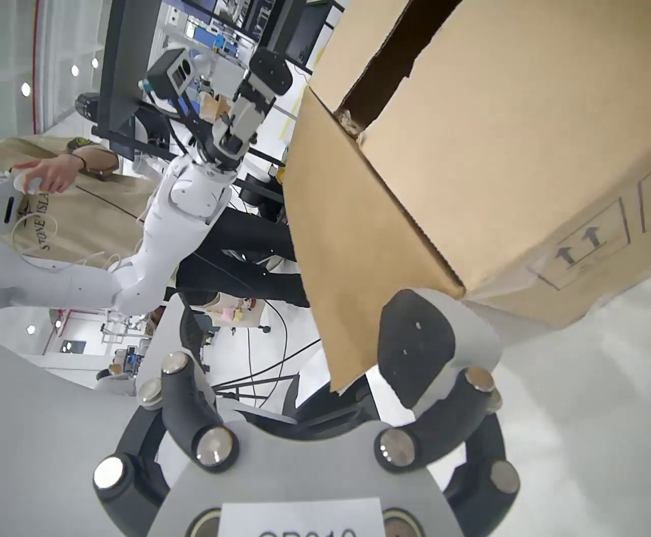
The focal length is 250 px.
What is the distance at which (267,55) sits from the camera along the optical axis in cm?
30.2

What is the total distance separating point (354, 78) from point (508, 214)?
171mm

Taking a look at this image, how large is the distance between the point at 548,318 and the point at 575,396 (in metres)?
0.074

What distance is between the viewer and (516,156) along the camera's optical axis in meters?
0.080

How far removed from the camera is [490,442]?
0.069m

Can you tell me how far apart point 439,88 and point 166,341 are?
0.161m

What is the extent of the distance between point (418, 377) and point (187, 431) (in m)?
0.067

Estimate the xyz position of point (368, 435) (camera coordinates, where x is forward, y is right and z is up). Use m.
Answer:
(0.060, 0.012, -0.042)

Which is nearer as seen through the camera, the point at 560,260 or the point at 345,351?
the point at 560,260

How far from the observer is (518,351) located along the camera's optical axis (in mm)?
197

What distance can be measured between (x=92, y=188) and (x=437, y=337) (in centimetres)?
100.8

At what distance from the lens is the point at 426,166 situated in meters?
0.111

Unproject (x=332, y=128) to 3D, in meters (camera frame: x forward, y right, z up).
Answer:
(0.199, 0.011, 0.116)

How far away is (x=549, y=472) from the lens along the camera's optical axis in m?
0.163

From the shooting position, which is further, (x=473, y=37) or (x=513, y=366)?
(x=513, y=366)

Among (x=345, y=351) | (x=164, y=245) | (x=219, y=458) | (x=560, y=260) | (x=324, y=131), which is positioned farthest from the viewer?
(x=164, y=245)

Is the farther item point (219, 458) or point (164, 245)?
point (164, 245)

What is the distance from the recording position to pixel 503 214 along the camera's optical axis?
8.2 centimetres

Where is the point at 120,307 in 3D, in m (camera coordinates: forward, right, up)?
(0.520, -0.433, -0.086)

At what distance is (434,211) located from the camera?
0.105m

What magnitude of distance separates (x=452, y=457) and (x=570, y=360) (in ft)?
0.463

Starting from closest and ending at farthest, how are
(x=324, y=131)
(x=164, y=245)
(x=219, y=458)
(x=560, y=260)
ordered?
(x=219, y=458), (x=560, y=260), (x=324, y=131), (x=164, y=245)

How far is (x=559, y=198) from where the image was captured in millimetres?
68
